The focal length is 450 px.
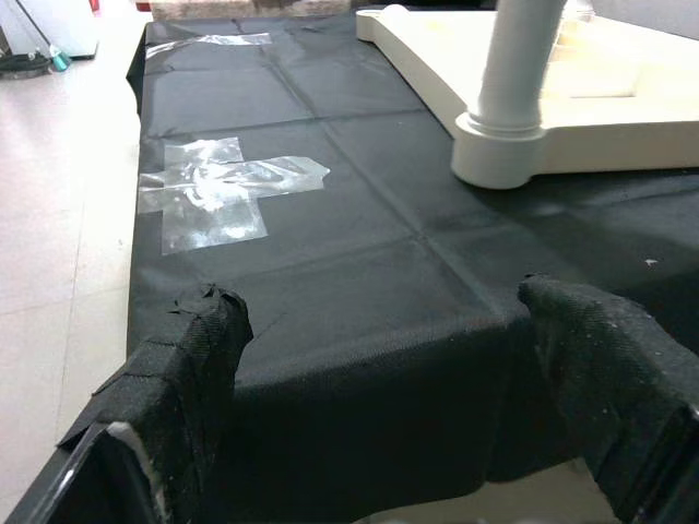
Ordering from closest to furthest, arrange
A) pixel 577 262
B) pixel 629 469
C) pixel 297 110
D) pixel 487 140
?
pixel 629 469
pixel 577 262
pixel 487 140
pixel 297 110

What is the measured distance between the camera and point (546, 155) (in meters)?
0.30

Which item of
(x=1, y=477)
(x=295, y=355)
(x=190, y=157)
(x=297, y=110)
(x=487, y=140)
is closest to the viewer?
(x=295, y=355)

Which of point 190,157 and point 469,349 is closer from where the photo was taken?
point 469,349

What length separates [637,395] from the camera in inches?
2.61

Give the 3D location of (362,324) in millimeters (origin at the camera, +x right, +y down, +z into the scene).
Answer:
(2, 28, 191)

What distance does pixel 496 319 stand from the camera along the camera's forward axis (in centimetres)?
19.5

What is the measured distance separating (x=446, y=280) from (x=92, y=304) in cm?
121.2

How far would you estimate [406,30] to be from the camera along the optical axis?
532 millimetres

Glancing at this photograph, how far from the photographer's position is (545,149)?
29.2 cm

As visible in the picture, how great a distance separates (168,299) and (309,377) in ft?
0.26

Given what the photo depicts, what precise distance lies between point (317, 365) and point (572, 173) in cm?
24.4

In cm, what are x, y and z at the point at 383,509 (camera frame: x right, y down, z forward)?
(1.3, 11.6, 20.8)

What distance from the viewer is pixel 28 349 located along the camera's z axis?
1049 millimetres

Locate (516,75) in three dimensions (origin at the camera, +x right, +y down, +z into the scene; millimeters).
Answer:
(92, -107, 259)

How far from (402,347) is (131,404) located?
0.13 metres

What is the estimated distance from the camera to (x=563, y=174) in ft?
1.03

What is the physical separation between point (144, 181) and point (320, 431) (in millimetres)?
213

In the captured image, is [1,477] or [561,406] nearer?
[561,406]

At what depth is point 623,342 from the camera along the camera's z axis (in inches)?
2.77

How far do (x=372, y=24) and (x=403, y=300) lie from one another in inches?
20.94

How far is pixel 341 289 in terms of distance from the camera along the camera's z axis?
8.23 inches

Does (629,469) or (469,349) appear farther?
(469,349)
